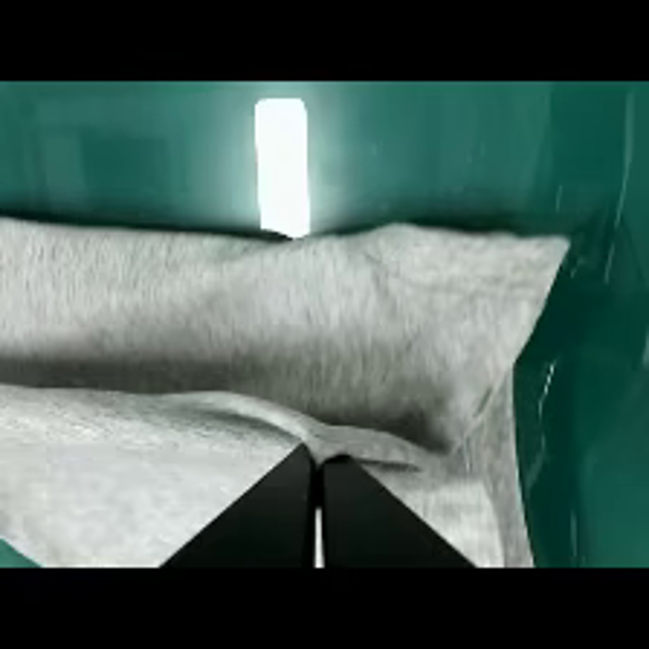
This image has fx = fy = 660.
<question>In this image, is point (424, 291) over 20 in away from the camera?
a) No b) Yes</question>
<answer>a) No</answer>
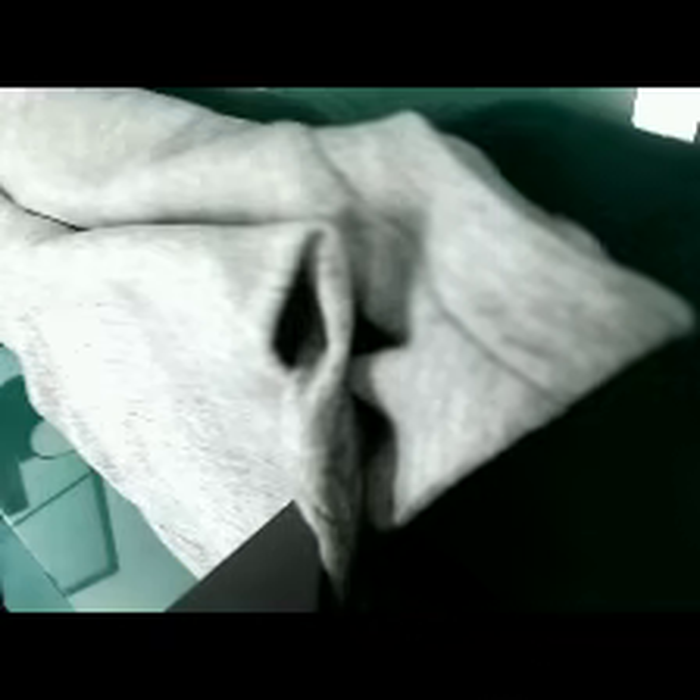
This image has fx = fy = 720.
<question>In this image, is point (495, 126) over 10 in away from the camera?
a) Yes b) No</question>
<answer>b) No</answer>
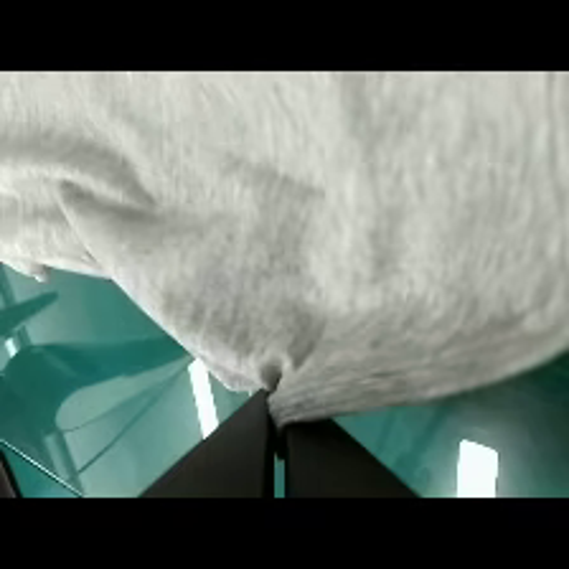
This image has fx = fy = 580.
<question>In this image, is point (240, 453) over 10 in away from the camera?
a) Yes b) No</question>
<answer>b) No</answer>
